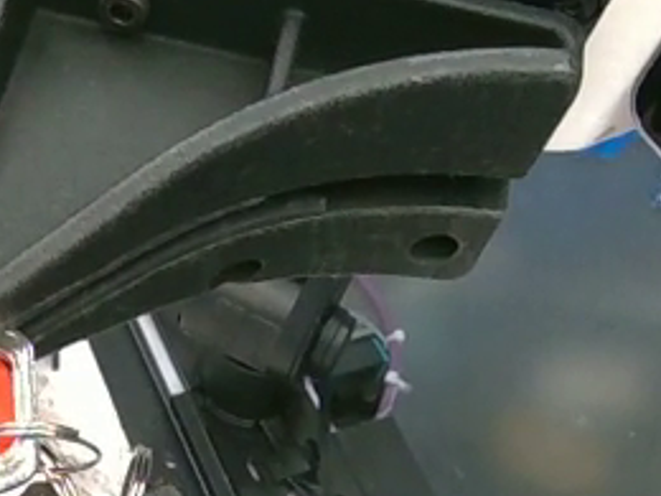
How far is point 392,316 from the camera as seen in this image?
69.4 cm

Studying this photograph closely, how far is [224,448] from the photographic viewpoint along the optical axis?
0.59m

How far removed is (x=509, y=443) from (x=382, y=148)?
0.54 meters

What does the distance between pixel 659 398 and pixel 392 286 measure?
190 mm

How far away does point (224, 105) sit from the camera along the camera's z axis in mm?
141

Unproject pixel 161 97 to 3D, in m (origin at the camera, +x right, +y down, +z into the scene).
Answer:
(-0.024, -0.021, 0.139)

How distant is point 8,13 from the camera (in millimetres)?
133

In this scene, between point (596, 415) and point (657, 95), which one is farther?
point (596, 415)

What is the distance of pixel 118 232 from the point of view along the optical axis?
0.13 metres

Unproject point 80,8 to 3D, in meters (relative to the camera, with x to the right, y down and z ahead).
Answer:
(-0.035, -0.034, 0.141)

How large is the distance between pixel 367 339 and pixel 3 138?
0.51 meters

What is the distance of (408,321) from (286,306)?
0.20 meters

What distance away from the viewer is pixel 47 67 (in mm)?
138

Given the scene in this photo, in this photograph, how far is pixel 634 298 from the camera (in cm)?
75.7

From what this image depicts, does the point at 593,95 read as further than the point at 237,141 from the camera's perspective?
Yes

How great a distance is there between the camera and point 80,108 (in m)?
0.14

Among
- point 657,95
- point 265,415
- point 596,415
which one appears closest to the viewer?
point 657,95

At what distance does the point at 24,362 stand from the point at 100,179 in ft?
0.09

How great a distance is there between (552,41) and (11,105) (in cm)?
7.1

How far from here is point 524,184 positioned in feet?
2.66

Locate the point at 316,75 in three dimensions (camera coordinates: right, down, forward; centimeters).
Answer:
(-0.3, -2.3, 14.3)

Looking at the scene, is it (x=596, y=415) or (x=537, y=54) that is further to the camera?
(x=596, y=415)

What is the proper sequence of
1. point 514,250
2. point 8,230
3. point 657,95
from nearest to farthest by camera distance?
point 8,230 → point 657,95 → point 514,250
